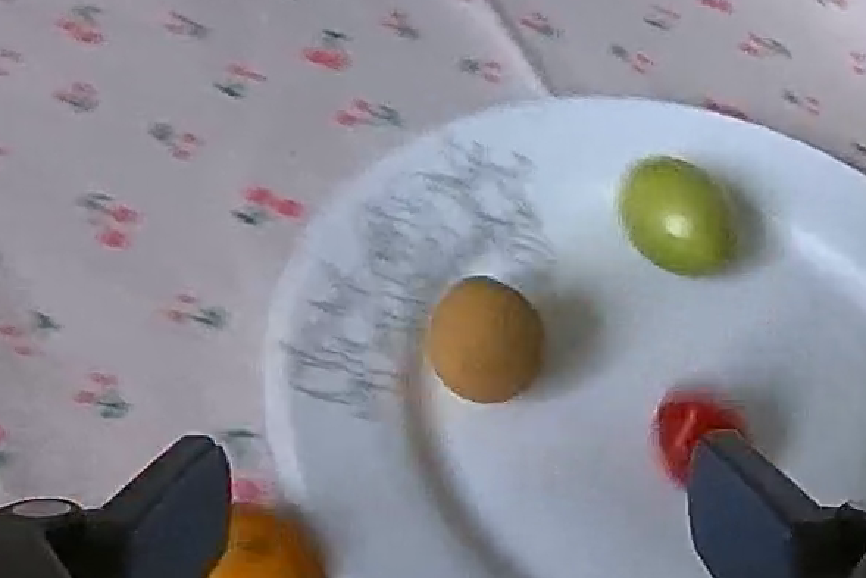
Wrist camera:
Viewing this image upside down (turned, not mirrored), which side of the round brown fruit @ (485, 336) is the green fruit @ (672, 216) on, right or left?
left
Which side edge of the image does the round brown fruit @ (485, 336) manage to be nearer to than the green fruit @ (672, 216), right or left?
left
